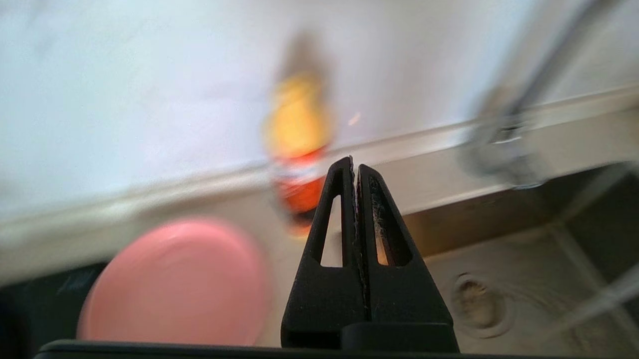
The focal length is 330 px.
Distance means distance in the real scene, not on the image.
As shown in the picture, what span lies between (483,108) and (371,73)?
21.0 cm

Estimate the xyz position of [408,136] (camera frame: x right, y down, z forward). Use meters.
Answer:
(0.140, -0.068, 0.511)

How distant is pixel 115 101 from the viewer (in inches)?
14.01

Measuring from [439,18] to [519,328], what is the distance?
0.52m

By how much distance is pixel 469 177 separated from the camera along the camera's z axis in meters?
0.49

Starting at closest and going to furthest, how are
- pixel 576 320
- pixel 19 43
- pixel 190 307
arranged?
pixel 19 43 → pixel 190 307 → pixel 576 320

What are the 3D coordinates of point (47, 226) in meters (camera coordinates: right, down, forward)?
(-0.378, 0.066, 0.447)

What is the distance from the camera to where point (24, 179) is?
400 millimetres

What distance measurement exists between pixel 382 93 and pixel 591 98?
37.8cm

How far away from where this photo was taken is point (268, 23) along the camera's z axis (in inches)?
12.79

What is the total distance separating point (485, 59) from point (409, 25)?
0.13m

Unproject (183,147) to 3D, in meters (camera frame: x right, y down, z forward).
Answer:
(-0.179, -0.042, 0.429)

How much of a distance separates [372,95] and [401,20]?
101mm

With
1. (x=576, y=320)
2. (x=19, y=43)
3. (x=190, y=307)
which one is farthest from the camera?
(x=576, y=320)

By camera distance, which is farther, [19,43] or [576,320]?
[576,320]

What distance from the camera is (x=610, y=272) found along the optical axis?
1.945ft

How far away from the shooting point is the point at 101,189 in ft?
1.46

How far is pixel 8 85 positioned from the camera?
30.8 centimetres

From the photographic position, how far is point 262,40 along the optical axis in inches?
13.31

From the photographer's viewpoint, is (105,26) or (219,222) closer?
(105,26)

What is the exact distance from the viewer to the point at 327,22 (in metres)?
0.34

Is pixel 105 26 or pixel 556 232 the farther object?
pixel 556 232

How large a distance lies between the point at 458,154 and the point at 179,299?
1.480 ft
